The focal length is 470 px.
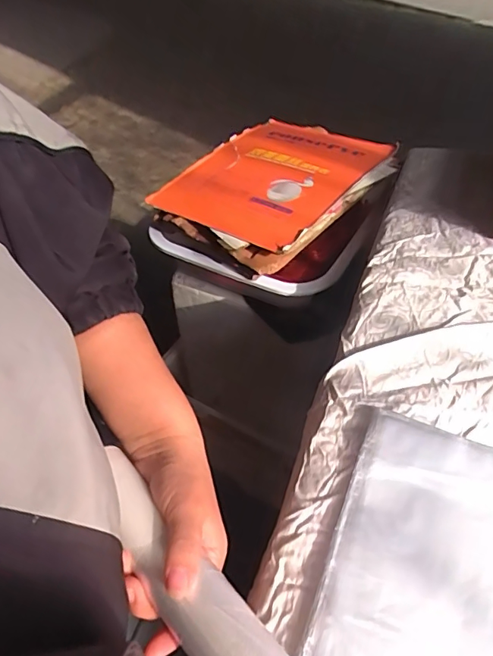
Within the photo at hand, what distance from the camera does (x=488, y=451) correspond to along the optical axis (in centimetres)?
35.9

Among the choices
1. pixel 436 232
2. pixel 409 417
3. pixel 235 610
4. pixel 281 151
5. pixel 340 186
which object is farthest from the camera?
pixel 281 151

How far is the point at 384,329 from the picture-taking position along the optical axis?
45.6 centimetres

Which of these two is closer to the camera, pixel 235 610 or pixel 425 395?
pixel 235 610

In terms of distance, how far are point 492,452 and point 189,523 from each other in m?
0.23

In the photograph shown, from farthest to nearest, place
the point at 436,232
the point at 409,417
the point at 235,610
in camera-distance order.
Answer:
1. the point at 436,232
2. the point at 409,417
3. the point at 235,610

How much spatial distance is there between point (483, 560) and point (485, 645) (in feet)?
0.16

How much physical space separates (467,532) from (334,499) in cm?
9.0

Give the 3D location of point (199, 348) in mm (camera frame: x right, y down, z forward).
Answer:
(-75, 32, 765)

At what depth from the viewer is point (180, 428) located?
0.34 meters

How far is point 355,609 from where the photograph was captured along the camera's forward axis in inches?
11.37

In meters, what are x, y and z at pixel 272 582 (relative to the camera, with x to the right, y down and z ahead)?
(0.017, 0.168, 0.312)

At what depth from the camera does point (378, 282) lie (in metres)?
0.50

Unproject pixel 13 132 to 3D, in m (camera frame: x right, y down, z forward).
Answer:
(-0.127, -0.107, 0.258)

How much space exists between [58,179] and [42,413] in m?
0.14

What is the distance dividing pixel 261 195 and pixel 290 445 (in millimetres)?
389

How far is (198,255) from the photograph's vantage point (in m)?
0.63

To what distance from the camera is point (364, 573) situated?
303 mm

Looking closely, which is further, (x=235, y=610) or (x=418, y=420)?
(x=418, y=420)

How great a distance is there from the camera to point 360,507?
1.094ft

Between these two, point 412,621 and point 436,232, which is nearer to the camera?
point 412,621

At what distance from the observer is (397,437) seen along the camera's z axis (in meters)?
0.36

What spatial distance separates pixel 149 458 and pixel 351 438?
0.516ft
